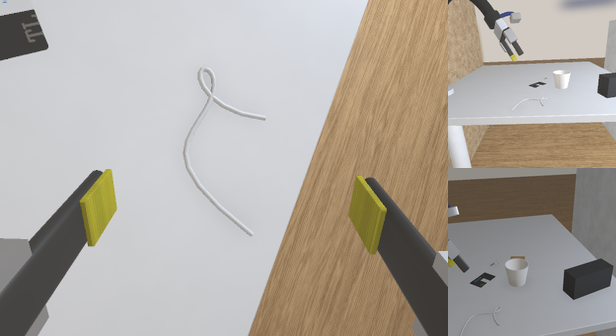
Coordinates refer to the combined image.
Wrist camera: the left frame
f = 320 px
**For the fingers to point straight at the card, how much horizontal and vertical travel is needed in centimeters?**
left by 18.8, up by 7.0

**How far in the gripper's pointing direction does the card lie beyond the fingertips in centimeters? Number only.**
16.3

